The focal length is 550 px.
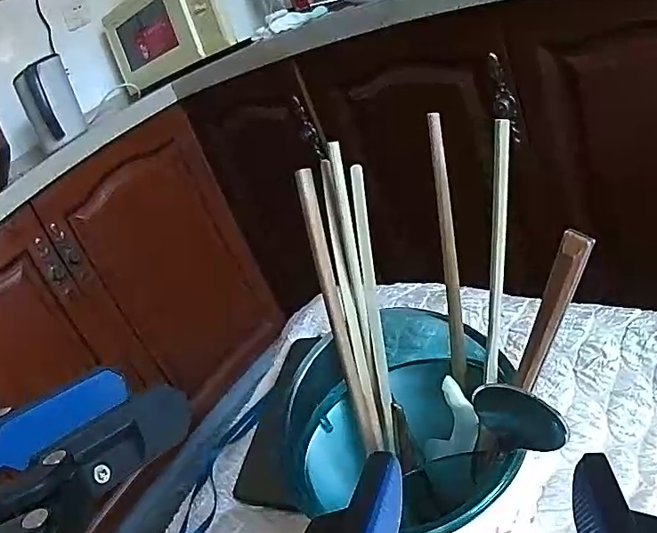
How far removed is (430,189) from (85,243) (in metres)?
0.72

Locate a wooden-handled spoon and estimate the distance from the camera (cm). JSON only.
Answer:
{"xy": [553, 305], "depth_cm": 18.4}

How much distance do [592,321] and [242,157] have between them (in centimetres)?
99.1

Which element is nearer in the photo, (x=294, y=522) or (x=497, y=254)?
(x=497, y=254)

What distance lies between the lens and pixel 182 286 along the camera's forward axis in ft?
4.19

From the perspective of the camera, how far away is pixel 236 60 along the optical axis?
1.04 meters

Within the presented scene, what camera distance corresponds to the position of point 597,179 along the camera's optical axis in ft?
2.43

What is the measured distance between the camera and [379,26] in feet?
2.64

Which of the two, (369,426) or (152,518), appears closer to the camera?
(369,426)

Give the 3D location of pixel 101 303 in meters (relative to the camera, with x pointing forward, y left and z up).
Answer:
(1.127, 0.503, -0.066)

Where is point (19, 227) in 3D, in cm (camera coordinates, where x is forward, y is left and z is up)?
(98.0, 63.3, 9.4)

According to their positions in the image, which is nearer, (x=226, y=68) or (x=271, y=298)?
(x=226, y=68)

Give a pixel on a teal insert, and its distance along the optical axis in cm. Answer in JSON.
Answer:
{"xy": [343, 468], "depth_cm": 28.3}

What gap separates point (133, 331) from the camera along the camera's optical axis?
1.19 meters

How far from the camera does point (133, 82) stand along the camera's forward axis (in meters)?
1.57

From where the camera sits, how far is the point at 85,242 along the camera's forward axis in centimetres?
109.0

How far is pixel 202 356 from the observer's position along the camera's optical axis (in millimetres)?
1333

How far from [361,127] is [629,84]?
0.48 meters

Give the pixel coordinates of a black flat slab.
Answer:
(268,456)

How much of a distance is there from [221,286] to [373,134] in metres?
0.60

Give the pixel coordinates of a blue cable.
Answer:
[197,501]
